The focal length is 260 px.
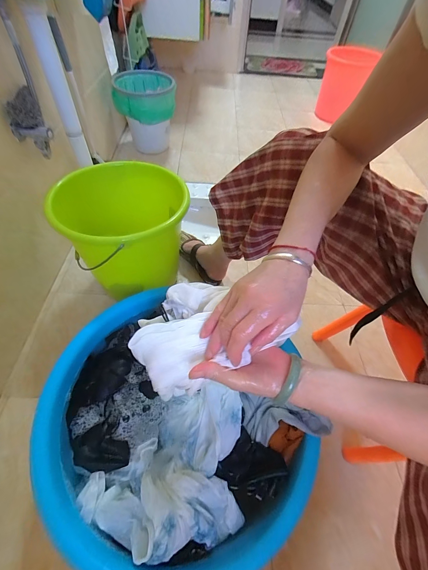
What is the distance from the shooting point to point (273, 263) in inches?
11.96

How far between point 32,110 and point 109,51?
484 millimetres

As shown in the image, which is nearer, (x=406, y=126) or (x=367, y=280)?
(x=406, y=126)

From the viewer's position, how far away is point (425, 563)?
0.872ft

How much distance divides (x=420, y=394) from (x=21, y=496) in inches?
27.87

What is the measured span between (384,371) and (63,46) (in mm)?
1349

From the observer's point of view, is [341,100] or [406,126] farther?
[341,100]

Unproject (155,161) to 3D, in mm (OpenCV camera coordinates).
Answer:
(-291, -622, 1289)

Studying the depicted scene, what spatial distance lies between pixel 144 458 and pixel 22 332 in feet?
1.608

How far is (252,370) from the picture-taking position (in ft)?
1.016

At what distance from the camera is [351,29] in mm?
1845

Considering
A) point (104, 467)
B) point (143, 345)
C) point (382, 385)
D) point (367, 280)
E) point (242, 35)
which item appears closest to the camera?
point (382, 385)

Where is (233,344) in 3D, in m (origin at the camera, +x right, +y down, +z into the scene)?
(0.020, 0.063, 0.271)

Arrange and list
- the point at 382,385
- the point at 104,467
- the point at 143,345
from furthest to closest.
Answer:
the point at 104,467 > the point at 143,345 > the point at 382,385

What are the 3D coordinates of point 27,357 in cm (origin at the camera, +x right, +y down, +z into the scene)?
(-48.5, 18.8, 66.8)

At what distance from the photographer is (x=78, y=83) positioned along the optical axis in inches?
39.48

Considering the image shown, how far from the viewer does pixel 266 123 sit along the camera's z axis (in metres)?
1.590

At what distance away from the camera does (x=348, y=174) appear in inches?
13.36

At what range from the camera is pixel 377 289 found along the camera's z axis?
459 mm

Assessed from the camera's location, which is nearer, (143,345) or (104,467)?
(143,345)

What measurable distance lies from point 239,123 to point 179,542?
1801mm

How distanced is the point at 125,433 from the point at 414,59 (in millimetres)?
639

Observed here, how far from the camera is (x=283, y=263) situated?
0.300 meters
